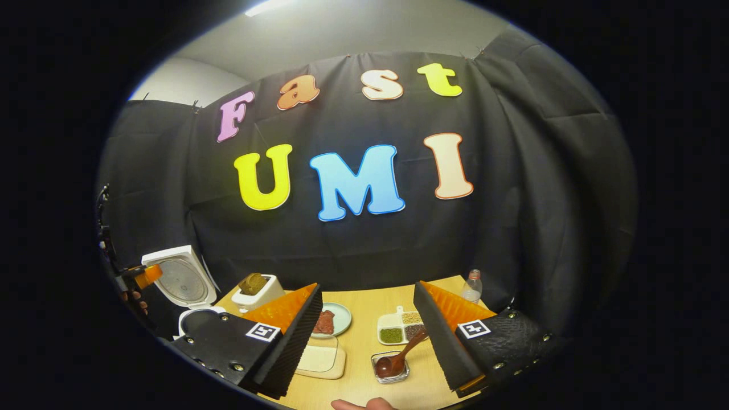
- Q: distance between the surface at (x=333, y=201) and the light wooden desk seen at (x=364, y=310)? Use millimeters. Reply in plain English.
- 467 millimetres or so.
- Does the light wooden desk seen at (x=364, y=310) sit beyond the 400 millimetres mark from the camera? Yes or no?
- Yes.
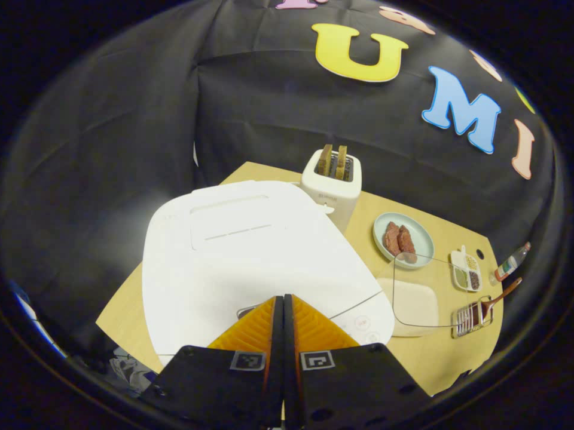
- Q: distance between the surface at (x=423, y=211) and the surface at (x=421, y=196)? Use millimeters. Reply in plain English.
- 73 millimetres or so.
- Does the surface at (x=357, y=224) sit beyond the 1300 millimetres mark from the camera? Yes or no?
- No.
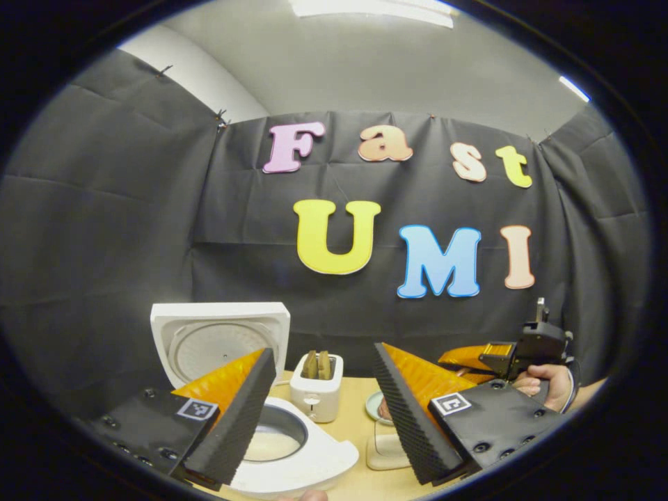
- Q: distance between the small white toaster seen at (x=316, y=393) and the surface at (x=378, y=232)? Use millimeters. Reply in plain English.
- 673 millimetres or so.
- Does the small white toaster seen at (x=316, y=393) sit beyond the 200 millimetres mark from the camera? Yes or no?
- Yes.
